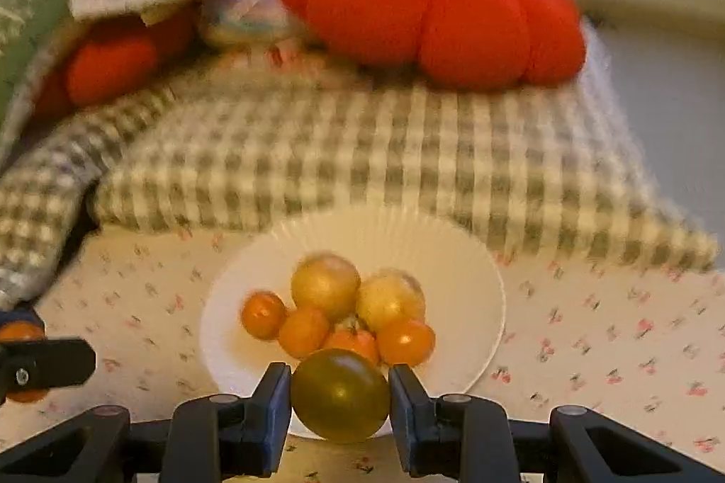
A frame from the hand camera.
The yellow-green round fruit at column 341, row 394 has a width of 0.028 meters.
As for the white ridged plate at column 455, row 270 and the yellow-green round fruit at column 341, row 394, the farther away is the white ridged plate.
